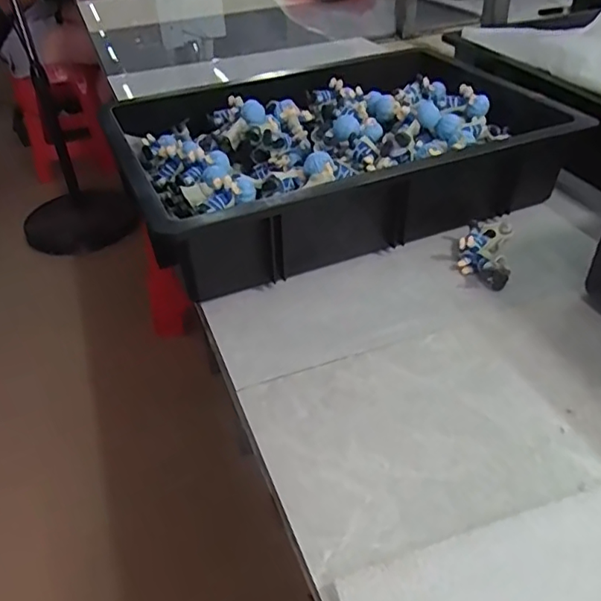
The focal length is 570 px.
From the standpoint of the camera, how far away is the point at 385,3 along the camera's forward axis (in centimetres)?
174.1

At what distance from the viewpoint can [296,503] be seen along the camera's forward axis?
352mm

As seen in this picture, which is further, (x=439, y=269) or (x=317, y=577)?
(x=439, y=269)

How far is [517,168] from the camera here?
0.580m

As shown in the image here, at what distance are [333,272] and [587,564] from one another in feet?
1.043

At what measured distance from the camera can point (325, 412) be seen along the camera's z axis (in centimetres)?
41.6

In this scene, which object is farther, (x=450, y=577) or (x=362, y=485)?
(x=362, y=485)

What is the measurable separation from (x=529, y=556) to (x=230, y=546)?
181.8 cm

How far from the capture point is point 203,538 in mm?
2019

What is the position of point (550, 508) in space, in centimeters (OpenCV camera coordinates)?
(14.8, 12.3, 33.8)

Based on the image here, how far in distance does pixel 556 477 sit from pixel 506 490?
35mm

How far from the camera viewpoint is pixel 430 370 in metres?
0.443

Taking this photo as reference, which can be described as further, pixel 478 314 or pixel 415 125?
pixel 415 125

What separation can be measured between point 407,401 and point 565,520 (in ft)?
0.414

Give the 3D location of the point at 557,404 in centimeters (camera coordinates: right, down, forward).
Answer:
(18.5, 7.5, 41.3)

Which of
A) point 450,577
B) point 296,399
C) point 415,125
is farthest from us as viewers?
point 415,125

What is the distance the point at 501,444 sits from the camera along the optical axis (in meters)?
0.382

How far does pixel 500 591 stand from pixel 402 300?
266 mm

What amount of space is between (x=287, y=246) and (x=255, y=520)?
1.564 metres

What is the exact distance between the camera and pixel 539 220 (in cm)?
62.7

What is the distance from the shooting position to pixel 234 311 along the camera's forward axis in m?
0.514

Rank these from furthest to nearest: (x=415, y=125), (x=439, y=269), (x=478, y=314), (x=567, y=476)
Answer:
(x=415, y=125)
(x=439, y=269)
(x=478, y=314)
(x=567, y=476)

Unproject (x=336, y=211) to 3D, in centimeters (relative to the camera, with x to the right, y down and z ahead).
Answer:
(3.2, -7.8, 50.4)
